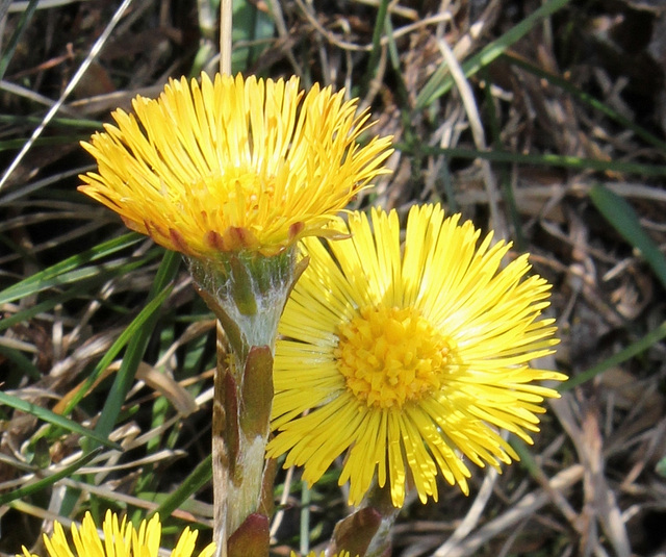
Looking through the camera, the green grass blade at pixel [138, 345] is about 11.4 cm away.
